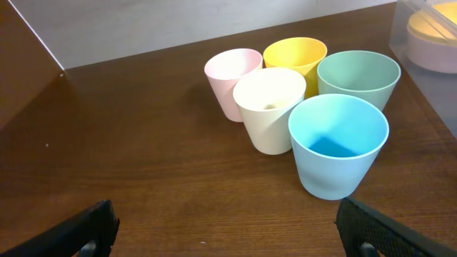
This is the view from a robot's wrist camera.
**Tell me if the yellow bowl at x=297, y=53 is on the left or right side of the fingertips as seen in the image.**
Right

**Quick one: in the image, is the container at x=424, y=27 right of the yellow bowl at x=297, y=53 or left of it?**
Right

**Determine whether a 20 centimeters forward translation of the gripper moves the fingertips beyond the point level with the yellow bowl at x=297, y=53. Write 1 for yes and 0 for no.**
0

